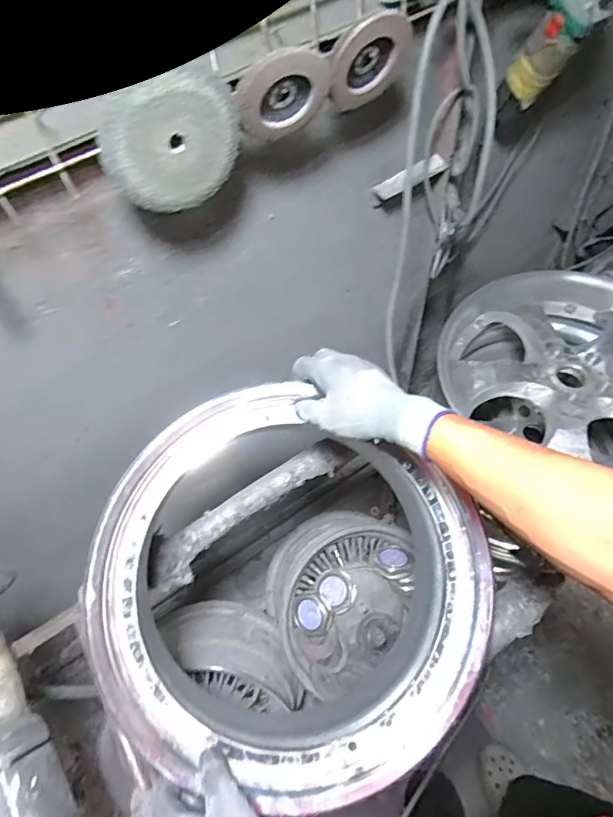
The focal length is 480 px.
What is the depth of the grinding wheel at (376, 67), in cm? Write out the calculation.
Edge pixels: (329, 89), (412, 28)
Real span ≈ 10.7 cm
Span in the image = √((412 - 329)² + (89 - 28)²) = 103 px
Distance from the camera = focal length × real span / span in the image = 480 × 10.7 / 103 = 49.9 cm
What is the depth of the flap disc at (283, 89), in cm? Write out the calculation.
Edge pixels: (282, 48), (282, 138)
Real span ≈ 8.8 cm
Span in the image = 138 - 48 = 90 px
Distance from the camera = focal length × real span / span in the image = 480 × 8.8 / 90 = 46.9 cm
